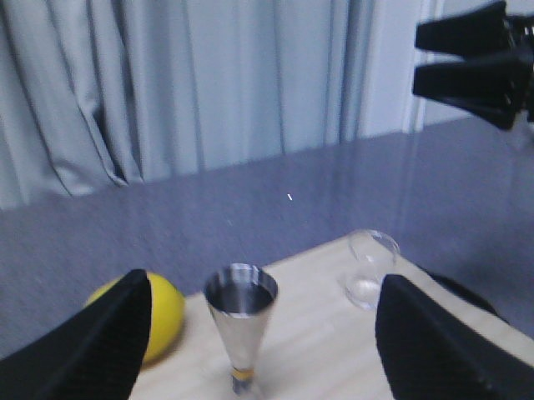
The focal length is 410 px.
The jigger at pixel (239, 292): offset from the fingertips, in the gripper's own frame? Measured from the fingertips in the gripper's own frame, the jigger at pixel (239, 292) lies 1.6 cm to the left, 8.8 cm down and 12.8 cm forward.
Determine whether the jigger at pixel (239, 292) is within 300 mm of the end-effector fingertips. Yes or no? yes
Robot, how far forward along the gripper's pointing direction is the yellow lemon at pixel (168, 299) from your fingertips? Roughly 18.6 cm ahead of the tips.
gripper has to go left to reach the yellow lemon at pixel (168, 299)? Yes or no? yes
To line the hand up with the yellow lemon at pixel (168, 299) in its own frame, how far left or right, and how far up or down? It's 7.8 cm to the left and 13.5 cm down.
